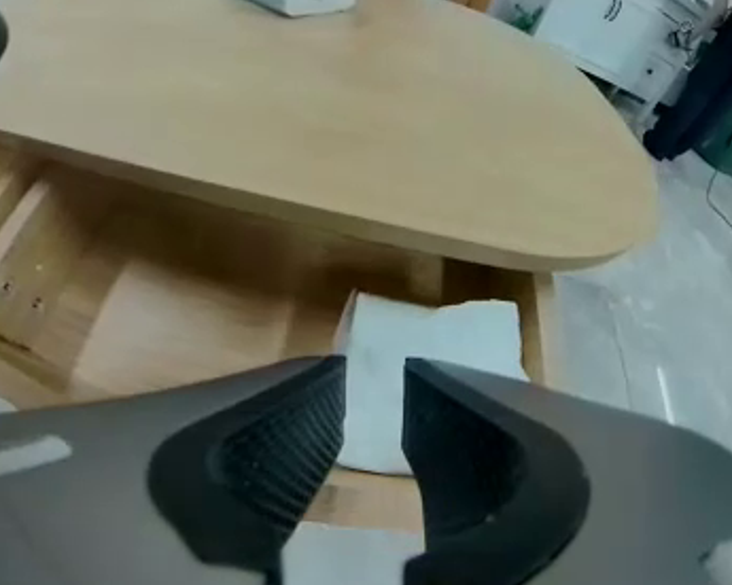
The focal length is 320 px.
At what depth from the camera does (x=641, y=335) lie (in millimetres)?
728

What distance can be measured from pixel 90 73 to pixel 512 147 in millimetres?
309

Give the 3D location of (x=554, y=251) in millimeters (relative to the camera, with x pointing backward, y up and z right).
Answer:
(-158, 18, 102)

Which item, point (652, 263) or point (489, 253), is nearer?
point (489, 253)

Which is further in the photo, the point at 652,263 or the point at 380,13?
the point at 652,263

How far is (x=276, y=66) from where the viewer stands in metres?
0.184

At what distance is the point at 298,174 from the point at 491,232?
102 millimetres

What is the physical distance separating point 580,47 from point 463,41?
164.9 cm

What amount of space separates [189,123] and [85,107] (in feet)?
0.253

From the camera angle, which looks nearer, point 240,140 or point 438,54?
point 240,140

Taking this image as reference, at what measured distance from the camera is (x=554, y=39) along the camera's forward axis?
3.784 feet

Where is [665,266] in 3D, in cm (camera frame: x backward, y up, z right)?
(-86.3, 2.8, 101.5)

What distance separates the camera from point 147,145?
136 mm

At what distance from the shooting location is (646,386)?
2.196 feet

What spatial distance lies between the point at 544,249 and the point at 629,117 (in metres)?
2.223

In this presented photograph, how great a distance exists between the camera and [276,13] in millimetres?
229

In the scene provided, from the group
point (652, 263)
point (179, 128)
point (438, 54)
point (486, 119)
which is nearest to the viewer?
point (179, 128)

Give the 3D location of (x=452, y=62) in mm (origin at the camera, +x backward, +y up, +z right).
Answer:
(-239, 209, 82)

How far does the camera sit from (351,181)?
0.497 feet

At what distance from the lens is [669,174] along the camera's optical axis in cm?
120.4

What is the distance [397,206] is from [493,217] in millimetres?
53

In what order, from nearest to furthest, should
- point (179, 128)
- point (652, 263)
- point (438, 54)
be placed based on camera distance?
point (179, 128)
point (438, 54)
point (652, 263)

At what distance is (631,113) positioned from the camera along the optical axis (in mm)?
1459
